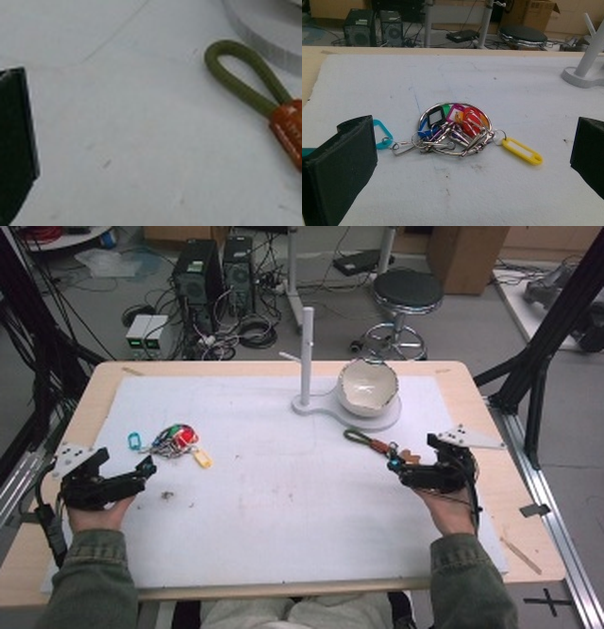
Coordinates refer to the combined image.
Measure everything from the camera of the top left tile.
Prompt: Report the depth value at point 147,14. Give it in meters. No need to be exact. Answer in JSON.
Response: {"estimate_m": 0.31}

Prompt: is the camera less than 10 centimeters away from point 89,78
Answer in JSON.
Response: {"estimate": false}

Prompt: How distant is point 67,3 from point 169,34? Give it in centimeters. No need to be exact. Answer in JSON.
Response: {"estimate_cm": 8}

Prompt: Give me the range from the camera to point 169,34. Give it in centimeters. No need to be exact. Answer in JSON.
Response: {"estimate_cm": 30}

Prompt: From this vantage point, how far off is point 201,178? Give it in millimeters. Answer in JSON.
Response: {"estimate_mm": 225}

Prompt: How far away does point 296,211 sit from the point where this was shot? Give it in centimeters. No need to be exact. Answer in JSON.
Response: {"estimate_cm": 20}

